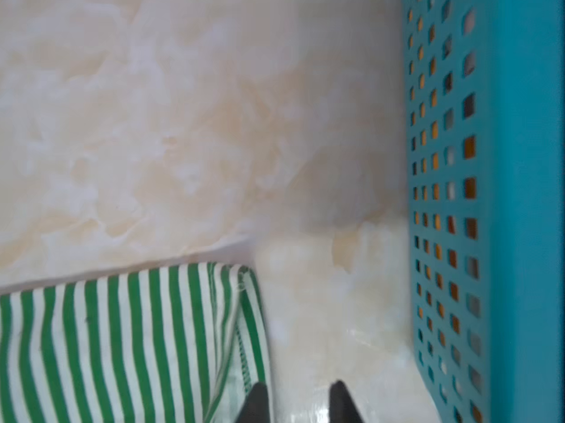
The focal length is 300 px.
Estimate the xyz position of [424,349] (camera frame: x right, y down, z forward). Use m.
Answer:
(0.066, 0.060, 0.134)

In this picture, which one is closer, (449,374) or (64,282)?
(449,374)

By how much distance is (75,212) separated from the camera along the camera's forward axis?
5.71 inches

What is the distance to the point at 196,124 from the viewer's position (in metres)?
0.148

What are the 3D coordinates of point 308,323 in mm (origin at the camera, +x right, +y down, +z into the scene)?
(14, 55, 154)

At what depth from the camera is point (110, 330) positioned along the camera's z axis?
14.7 cm

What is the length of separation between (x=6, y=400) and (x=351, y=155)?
0.200 m

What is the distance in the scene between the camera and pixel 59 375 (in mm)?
145

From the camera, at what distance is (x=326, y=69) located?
15.2cm

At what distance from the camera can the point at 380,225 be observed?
155 millimetres

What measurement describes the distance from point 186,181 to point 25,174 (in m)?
0.071

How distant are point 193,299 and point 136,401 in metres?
0.056

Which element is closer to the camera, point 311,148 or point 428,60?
point 428,60

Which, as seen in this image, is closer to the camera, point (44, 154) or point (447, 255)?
point (447, 255)

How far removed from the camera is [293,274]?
15.3 centimetres

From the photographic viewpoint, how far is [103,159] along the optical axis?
0.145 meters

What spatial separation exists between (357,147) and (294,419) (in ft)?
0.454
